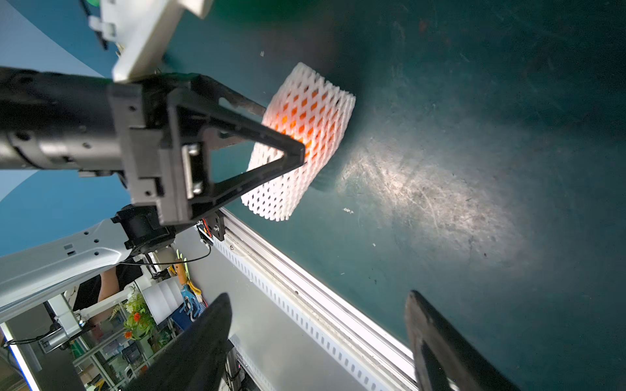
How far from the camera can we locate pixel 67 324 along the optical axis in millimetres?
715

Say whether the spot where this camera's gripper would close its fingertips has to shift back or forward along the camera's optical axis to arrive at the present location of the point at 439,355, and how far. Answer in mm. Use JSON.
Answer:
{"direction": "back", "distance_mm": 24}

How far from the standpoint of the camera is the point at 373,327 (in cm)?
27.3

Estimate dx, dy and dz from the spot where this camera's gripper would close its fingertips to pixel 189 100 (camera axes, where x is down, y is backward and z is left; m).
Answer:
(-0.090, -0.016, 0.063)

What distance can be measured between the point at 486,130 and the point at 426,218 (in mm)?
77

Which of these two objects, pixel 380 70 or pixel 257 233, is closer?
pixel 380 70

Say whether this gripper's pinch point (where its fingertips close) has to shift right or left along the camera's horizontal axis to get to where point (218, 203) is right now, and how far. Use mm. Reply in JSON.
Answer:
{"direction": "left", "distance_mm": 63}

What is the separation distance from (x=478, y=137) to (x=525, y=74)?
4.0 cm

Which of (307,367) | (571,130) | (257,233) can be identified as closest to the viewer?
(571,130)

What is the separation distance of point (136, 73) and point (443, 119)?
19.6 cm

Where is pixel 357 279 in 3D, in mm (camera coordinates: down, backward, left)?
(106, -265, -54)

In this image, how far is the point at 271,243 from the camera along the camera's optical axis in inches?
14.23

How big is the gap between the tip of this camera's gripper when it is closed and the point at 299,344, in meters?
0.391

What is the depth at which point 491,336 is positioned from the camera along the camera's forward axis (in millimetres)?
187

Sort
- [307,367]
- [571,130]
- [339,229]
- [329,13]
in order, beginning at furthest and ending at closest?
[307,367]
[339,229]
[329,13]
[571,130]

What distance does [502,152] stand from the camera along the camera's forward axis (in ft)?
0.480

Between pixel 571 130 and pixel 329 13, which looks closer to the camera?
pixel 571 130

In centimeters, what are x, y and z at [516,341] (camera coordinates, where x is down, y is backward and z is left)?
(11.8, -17.7, -16.3)

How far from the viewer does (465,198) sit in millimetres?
168

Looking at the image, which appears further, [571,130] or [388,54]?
[388,54]

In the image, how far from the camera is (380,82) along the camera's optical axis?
0.180m

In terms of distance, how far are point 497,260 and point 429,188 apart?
0.227 feet

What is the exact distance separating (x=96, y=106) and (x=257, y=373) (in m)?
0.751

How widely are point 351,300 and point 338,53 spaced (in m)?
0.265

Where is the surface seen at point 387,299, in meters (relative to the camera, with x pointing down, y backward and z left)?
(0.120, -0.246, -0.083)

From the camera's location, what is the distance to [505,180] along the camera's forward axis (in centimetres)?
14.9

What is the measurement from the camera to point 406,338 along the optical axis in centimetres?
24.5
